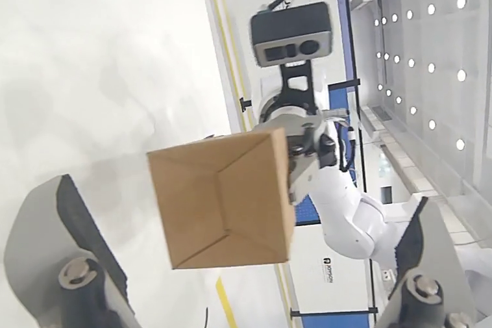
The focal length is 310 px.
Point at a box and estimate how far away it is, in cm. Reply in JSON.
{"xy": [227, 210], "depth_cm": 19.6}
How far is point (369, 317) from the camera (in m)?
3.610
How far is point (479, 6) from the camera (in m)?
4.875
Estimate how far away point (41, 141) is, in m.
0.234
